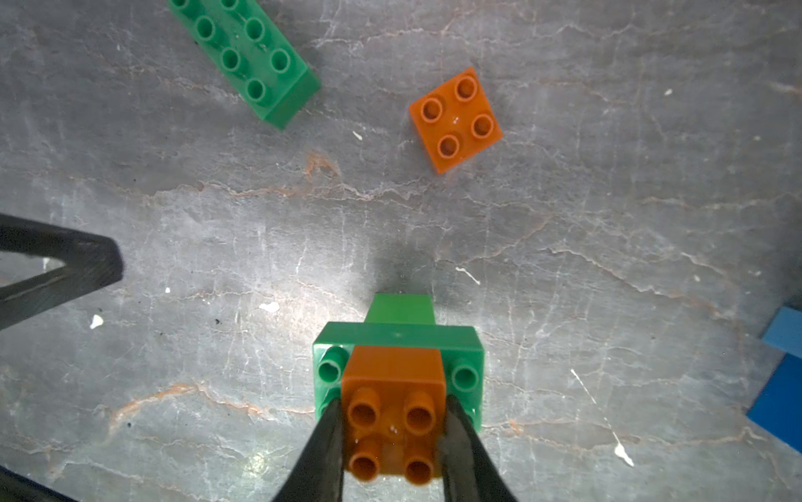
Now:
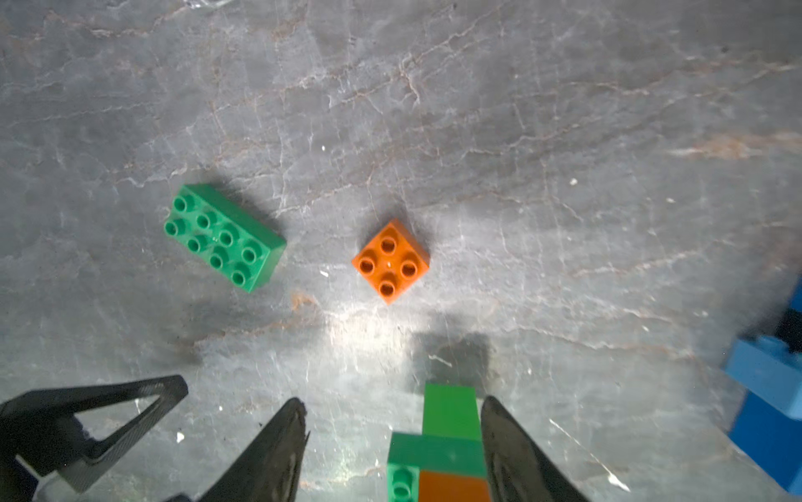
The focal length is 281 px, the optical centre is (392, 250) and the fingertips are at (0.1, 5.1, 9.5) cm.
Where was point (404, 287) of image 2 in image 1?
[470, 151]
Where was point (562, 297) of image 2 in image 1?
[622, 224]
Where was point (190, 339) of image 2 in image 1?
[152, 187]
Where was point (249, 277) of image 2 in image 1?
[271, 91]
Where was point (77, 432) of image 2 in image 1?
out of view
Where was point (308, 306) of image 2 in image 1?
[325, 173]
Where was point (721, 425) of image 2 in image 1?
[742, 401]
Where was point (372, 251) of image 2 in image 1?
[442, 94]
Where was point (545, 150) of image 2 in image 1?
[649, 47]
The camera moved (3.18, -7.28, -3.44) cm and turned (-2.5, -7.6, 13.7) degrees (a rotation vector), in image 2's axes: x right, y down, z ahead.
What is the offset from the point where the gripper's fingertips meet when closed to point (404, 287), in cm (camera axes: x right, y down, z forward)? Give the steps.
Same point in image 1: (470, 151)
Lens distortion: small
With the camera's turn undone = (470, 151) rotated by (2.5, 7.6, -13.7) degrees = (484, 111)
Disparity in y = 111 - 287 = -176 px
Pixels from centre = 111 - 250 = -139 px
Depth = (focal length * move down - pixels from centre * move ahead) / disparity = (281 * (-7.28) - (-139) * (-3.44)) / (-176) = (-2045.68 - 478.16) / (-176) = -2523.84 / (-176) = 14.3 cm
Right of the camera = (x - centre x) * depth / focal length = (404 - 392) * 14.3 / 281 = 0.6 cm
Down from the camera = (y - centre y) * depth / focal length = (287 - 250) * 14.3 / 281 = 1.9 cm
Offset = (right, down, depth) - fingertips = (0.6, 1.9, 14.3) - (0.1, 5.1, 9.5) = (0.5, -3.2, 4.8) cm
Would the fingertips close on that exact spot? no
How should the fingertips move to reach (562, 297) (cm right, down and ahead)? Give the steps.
Same point in image 1: (622, 224)
Lens distortion: small
With the camera's turn undone = (622, 224) rotated by (2.5, 7.6, -13.7) degrees = (678, 141)
Disparity in y = 141 - 297 = -156 px
Pixels from centre = 141 - 250 = -109 px
Depth = (focal length * move down - pixels from centre * move ahead) / disparity = (281 * (-7.28) - (-109) * (-3.44)) / (-156) = (-2045.68 - 374.96) / (-156) = -2420.64 / (-156) = 15.5 cm
Right of the camera ~ 9.4 cm
Down from the camera ~ 2.4 cm
Offset = (right, down, depth) - fingertips = (9.4, 2.4, 15.5) - (0.1, 5.1, 9.5) = (9.3, -2.7, 6.0) cm
Would the fingertips close on that exact spot? no
